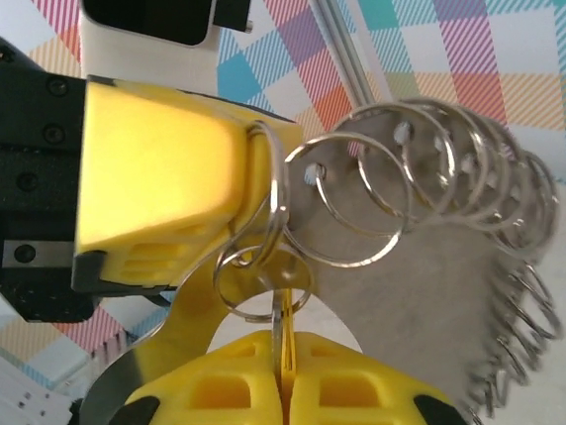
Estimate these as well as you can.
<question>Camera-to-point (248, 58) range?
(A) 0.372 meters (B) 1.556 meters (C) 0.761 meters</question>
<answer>C</answer>
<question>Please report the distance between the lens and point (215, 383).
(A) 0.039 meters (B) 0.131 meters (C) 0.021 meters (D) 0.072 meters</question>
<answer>D</answer>
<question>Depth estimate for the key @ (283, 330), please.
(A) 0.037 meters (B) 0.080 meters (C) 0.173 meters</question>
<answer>B</answer>
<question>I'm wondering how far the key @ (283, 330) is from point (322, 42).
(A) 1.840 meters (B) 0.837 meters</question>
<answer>B</answer>
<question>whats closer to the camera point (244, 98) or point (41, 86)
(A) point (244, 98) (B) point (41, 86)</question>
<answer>B</answer>
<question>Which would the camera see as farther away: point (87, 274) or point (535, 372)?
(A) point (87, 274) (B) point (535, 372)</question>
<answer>B</answer>
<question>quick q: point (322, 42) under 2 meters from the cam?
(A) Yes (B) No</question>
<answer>A</answer>
